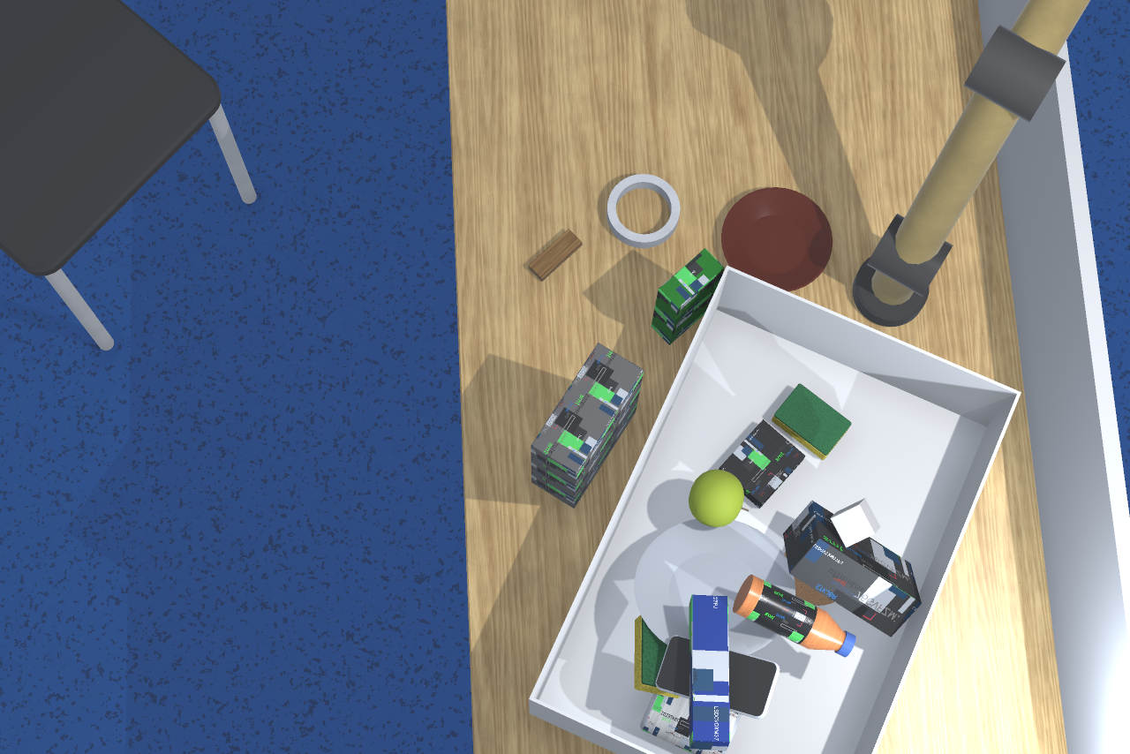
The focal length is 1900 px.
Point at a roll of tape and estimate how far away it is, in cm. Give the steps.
Pixel: (652, 185)
Edge pixels: (606, 211), (679, 211)
Span in pixels = 679 − 606 = 73 px
Actual span ≈ 9.9 cm
Depth = focal length × actual span ÷ span in pixels = 1900 × 9.9 ÷ 73 = 257.7 cm
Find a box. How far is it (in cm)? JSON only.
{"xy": [686, 296], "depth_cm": 241.3}
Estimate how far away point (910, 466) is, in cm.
252.0
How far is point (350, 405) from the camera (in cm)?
346.5
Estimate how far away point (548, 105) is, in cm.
265.6
